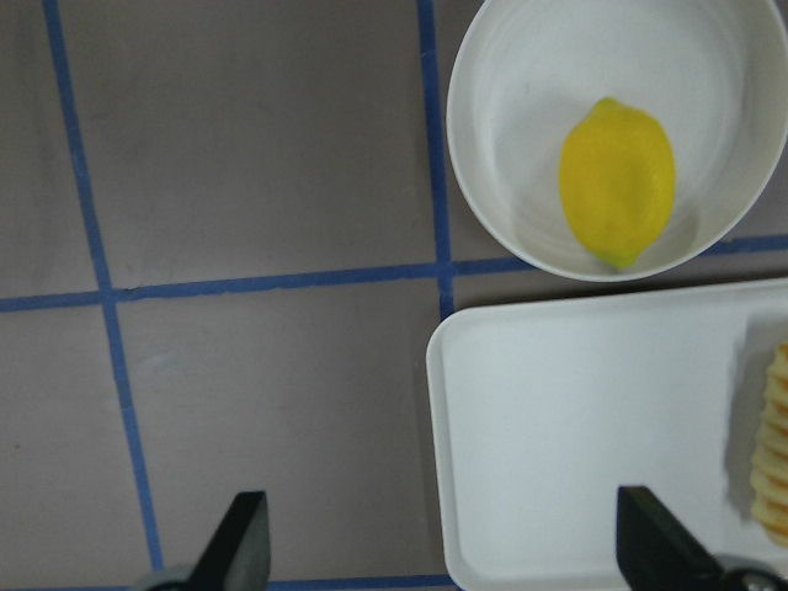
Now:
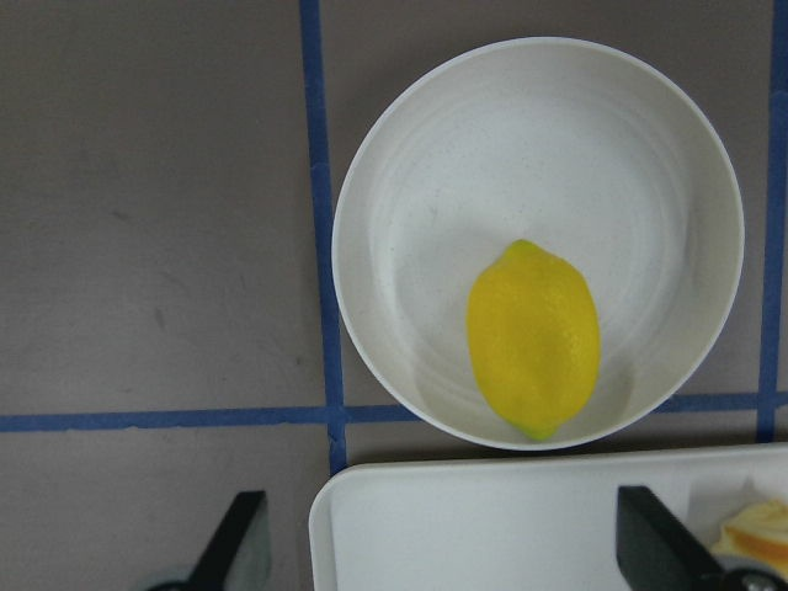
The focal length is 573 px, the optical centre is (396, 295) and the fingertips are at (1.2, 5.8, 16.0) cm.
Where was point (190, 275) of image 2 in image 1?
[321, 154]
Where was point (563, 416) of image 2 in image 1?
[646, 239]
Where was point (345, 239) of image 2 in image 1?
[457, 109]
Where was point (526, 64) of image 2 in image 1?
out of view
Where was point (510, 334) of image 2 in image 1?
[602, 169]
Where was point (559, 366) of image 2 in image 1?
[644, 192]
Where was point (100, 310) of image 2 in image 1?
[248, 189]
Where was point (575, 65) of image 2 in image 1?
out of view
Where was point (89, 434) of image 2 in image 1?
[241, 295]
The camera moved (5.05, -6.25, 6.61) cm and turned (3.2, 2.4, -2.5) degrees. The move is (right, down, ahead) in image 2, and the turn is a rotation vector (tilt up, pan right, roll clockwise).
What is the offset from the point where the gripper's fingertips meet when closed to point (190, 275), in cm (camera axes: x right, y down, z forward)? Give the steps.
Same point in image 1: (321, 154)
Lens distortion: small
Without the rotation = (321, 154) rotated by (-3.2, -2.4, 2.5) degrees = (303, 183)
Shift in x = 303 - 190 = 113 px
Pixels from centre = 303 - 396 = -93 px
Depth = (focal length × move right - pixels from centre × move ahead) / shift = (573 × 5.05 - (-93) × 6.61) / 113 = (2893.65 - (-614.73)) / 113 = 3508.38 / 113 = 31.0 cm
Right of the camera = (x - centre x) × depth / focal length = (190 - 396) × 31.0 / 573 = -11.1 cm
Down from the camera = (y - centre y) × depth / focal length = (275 - 295) × 31.0 / 573 = -1.1 cm
Offset = (right, down, depth) - fingertips = (-11.1, -1.1, 31.0) - (1.2, 5.8, 16.0) = (-12.3, -6.9, 15.0) cm
Would closing now pinch that exact spot? no
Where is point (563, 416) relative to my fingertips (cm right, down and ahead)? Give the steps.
Same point in image 1: (646, 239)
Lens distortion: small
Without the rotation = (646, 239) rotated by (-3.2, -2.4, 2.5) degrees = (619, 282)
Shift in y = 282 - 416 = -134 px
Pixels from centre = 282 - 295 = -13 px
Depth = (focal length × move down - pixels from centre × move ahead) / shift = (573 × (-6.25) - (-13) × 6.61) / (-134) = (-3581.25 - (-85.93)) / (-134) = -3495.32 / (-134) = 26.1 cm
Right of the camera = (x - centre x) × depth / focal length = (563 - 396) × 26.1 / 573 = 7.6 cm
Down from the camera = (y - centre y) × depth / focal length = (416 - 295) × 26.1 / 573 = 5.5 cm
Offset = (right, down, depth) - fingertips = (7.6, 5.5, 26.1) - (1.2, 5.8, 16.0) = (6.4, -0.3, 10.1) cm
Would closing now pinch that exact spot? no
